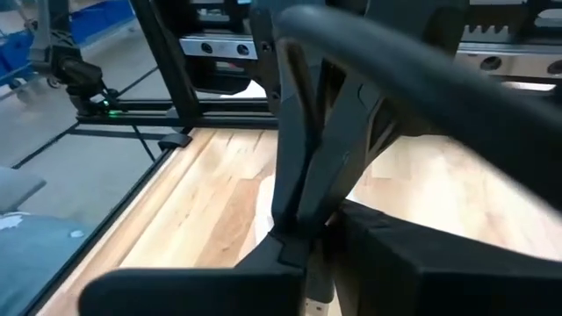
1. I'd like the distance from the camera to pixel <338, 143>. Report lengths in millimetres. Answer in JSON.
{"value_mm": 80}
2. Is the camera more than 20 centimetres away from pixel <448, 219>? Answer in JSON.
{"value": true}
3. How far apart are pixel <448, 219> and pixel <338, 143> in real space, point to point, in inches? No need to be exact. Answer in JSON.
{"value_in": 11}
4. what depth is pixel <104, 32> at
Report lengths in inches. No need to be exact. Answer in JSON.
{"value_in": 134}
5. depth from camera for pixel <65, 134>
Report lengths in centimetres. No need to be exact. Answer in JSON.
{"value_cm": 212}
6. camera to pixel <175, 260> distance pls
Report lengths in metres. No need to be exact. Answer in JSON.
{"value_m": 0.31}
